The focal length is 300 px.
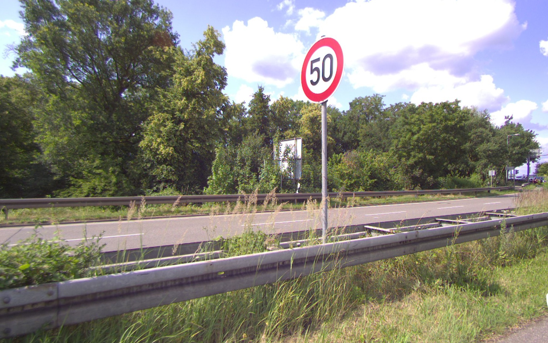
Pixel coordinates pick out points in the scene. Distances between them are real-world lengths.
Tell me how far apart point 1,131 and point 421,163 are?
3523 cm

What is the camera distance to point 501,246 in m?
5.03

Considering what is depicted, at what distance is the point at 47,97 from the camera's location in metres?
17.9

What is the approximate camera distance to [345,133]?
183 ft

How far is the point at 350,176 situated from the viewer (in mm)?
25863

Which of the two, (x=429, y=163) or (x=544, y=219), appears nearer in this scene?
(x=544, y=219)

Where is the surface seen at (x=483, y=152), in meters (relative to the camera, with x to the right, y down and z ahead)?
(27.06, -2.40, 39.35)

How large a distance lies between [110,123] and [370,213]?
57.2 feet

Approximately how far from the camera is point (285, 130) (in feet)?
135

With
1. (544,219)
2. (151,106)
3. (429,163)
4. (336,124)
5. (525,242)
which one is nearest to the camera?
(525,242)

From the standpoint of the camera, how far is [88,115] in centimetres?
2003

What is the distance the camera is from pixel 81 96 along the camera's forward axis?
2290cm

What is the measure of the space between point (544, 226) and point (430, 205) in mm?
9958

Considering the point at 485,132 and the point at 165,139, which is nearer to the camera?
the point at 165,139

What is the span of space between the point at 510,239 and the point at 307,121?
37.3 m

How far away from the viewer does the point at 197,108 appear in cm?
2073

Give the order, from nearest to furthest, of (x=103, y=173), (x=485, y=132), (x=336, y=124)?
(x=103, y=173), (x=485, y=132), (x=336, y=124)

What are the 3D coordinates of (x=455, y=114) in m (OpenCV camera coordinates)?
(17.36, -5.25, 29.13)

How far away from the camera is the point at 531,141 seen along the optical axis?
2482 inches

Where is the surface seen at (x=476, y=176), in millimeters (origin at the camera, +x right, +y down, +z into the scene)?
(26621, 641, 39961)

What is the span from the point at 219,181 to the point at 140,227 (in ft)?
29.0

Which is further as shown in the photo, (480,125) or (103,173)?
(480,125)

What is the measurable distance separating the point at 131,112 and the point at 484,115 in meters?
44.1
